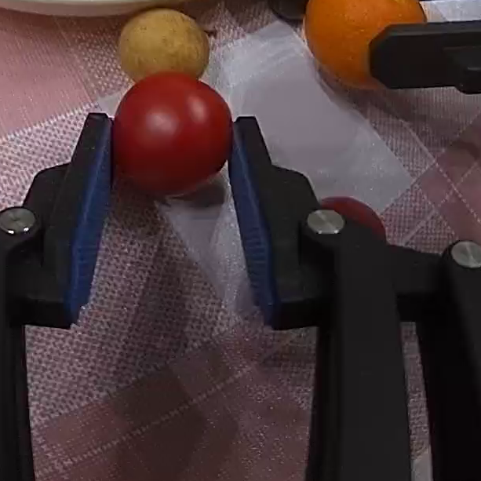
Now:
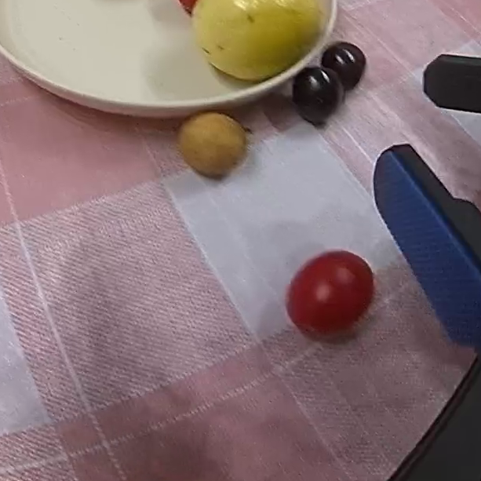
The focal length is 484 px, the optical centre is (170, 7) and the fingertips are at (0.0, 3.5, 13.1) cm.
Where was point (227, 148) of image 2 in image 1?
[183, 57]
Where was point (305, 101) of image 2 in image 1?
out of view
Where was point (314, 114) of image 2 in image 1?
[290, 10]
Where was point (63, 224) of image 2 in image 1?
out of view
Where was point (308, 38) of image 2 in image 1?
out of view
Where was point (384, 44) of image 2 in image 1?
out of view
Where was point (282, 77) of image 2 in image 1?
out of view
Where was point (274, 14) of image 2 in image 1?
out of view
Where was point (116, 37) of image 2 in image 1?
out of view
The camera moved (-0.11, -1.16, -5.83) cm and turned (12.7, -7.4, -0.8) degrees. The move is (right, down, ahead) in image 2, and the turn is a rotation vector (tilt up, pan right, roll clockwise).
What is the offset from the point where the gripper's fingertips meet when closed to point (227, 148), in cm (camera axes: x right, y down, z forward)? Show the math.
In image 1: (183, 57)
Lens distortion: too large to triangulate
Depth by eye ≈ 20.5 cm
Right of the camera ≈ 2.5 cm
Down from the camera ≈ 6.2 cm
From the fingertips = (right, down, depth) - fingertips = (2.5, 6.2, 20.5) - (0.0, 3.5, 13.1) = (2.5, 2.7, 7.4) cm
Between the fingers? no
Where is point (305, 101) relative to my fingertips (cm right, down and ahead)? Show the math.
In image 1: out of view, so can't triangulate
Depth by eye ≈ 24.0 cm
Right of the camera ≈ 7.0 cm
Down from the camera ≈ 4.9 cm
From the fingertips = (right, down, depth) - fingertips = (7.0, 4.9, 24.0) - (0.0, 3.5, 13.1) = (7.0, 1.4, 10.9) cm
Between the fingers? no
